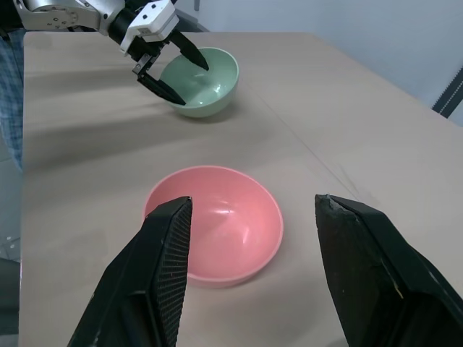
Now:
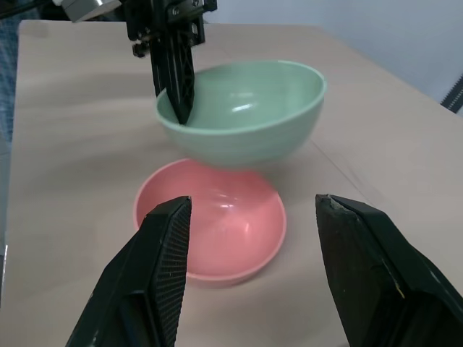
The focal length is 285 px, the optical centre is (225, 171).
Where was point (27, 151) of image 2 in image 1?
[36, 161]
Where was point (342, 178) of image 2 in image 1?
[337, 183]
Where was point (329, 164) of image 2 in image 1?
[324, 170]
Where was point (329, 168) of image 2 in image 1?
[324, 174]
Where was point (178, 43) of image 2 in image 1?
moved
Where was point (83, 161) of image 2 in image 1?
[90, 170]
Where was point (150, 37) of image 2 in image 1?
moved
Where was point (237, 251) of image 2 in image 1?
[237, 255]
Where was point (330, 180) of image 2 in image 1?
[325, 185]
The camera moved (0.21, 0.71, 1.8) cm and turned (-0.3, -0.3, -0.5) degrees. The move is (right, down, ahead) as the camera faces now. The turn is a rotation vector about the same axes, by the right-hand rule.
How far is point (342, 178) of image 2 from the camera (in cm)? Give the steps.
Same point in image 1: (337, 183)
Lens distortion: small
Corrected for the turn = (337, 183) rotated by (0.3, 0.3, 0.5) degrees = (339, 183)
Parallax in y = 183 - 178 = 5 px, too small to triangulate
Estimated depth: about 39.3 cm
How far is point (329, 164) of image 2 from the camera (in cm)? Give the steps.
Same point in image 1: (324, 170)
Lens distortion: small
Corrected for the turn = (324, 170) rotated by (0.3, 0.3, 0.5) degrees = (326, 169)
Parallax in y = 169 - 164 = 5 px, too small to triangulate
Estimated depth: about 40.9 cm
